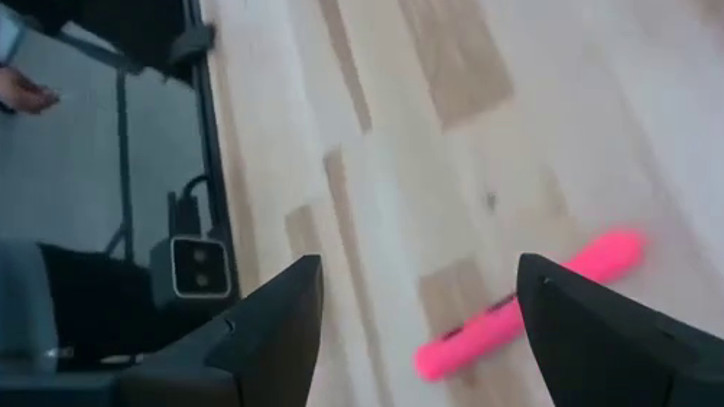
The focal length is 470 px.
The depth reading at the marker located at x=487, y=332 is 22 centimetres.
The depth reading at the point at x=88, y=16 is 58 centimetres.
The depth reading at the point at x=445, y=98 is 28 centimetres.
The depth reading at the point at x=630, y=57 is 22 centimetres.
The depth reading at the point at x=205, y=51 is 42 centimetres.
